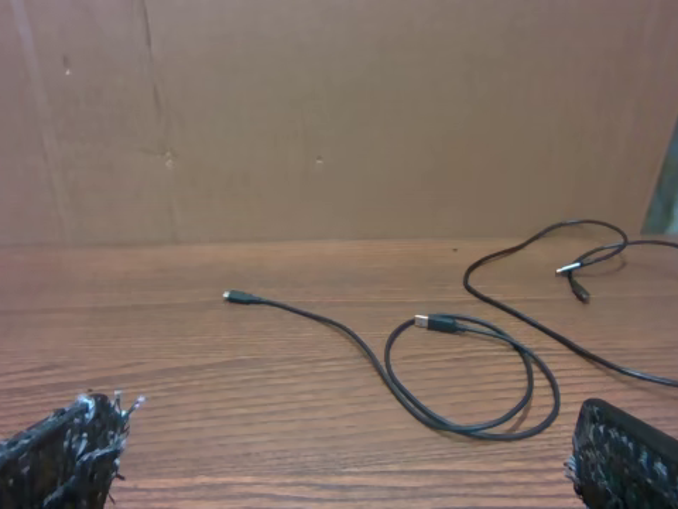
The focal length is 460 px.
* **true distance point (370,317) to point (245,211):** 25.5 cm
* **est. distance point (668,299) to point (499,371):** 25.5 cm
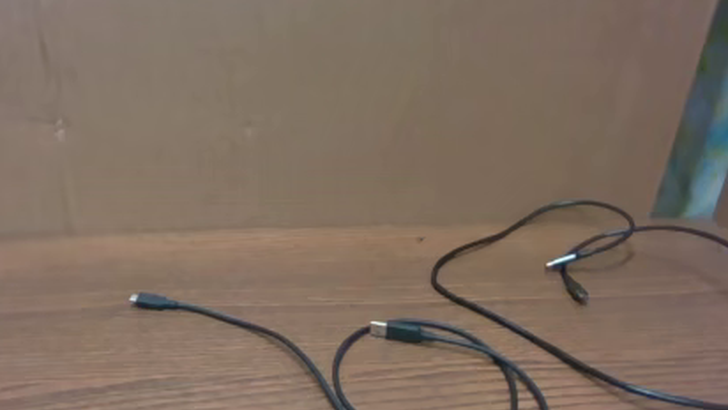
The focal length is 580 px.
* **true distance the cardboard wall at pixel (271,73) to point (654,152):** 44.3 cm
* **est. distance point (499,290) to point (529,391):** 14.0 cm
